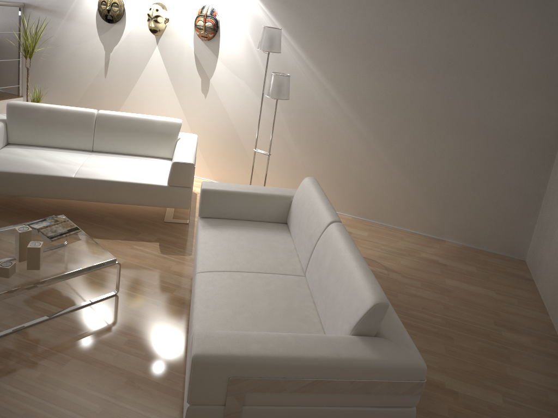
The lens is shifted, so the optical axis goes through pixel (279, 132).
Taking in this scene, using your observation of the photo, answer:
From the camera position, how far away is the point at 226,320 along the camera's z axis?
217 cm

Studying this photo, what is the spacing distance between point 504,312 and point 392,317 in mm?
1729

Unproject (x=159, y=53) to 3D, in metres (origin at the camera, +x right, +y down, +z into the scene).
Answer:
(-1.22, -0.81, 4.88)

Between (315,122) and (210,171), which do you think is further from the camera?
(210,171)

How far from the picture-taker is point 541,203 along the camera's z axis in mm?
4079

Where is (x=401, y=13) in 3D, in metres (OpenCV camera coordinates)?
(1.06, -1.03, 4.12)

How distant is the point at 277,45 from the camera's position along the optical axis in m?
3.91

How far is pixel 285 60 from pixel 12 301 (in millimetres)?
2898

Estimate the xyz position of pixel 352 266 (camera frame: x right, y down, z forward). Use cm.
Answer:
(33, 61, 216)

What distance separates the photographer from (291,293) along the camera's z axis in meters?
2.46

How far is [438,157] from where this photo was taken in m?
4.26

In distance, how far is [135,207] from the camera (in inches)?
162

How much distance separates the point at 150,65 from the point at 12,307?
284 centimetres

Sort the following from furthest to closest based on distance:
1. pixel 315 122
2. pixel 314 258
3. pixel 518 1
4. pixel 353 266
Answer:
pixel 315 122 → pixel 518 1 → pixel 314 258 → pixel 353 266

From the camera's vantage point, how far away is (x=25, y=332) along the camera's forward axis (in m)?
2.47

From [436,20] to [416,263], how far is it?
2032 millimetres

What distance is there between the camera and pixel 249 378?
1707mm

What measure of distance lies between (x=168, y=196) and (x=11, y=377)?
1.69 metres

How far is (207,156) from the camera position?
4.94 m

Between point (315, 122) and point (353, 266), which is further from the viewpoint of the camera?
point (315, 122)

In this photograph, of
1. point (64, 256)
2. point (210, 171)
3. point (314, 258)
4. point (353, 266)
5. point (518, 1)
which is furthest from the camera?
point (210, 171)

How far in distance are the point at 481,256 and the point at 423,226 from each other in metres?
0.54

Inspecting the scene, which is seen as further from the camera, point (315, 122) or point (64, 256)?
point (315, 122)
